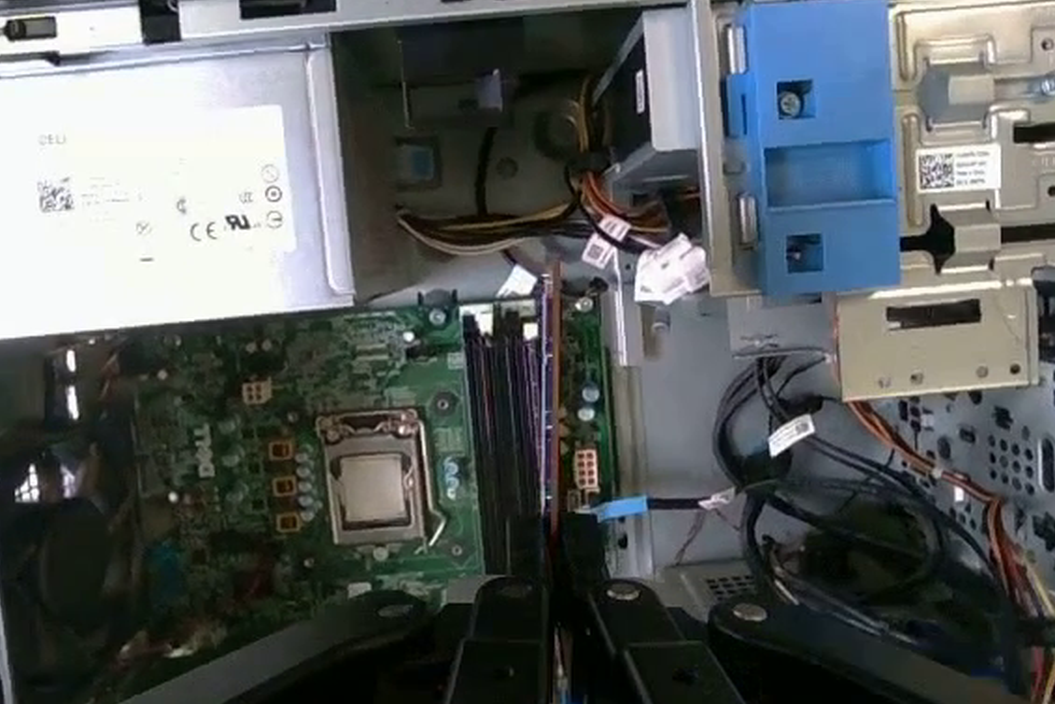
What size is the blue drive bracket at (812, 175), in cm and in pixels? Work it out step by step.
Actual size ≈ 8.1 cm
Edge pixels: (804, 1), (819, 292)
Apparent size = √((819 − 804)² + (292 − 1)²) = 291 px
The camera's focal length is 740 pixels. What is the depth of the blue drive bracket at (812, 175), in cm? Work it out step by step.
Distance from the camera = focal length × actual size ÷ apparent size = 740 × 8.1 ÷ 291 = 20.6 cm
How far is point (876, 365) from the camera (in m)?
0.219
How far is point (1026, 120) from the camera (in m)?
0.215
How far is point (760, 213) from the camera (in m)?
0.210
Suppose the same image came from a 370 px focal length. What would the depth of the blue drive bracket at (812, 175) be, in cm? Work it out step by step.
Distance from the camera = focal length × actual size ÷ apparent size = 370 × 8.1 ÷ 291 = 10.3 cm
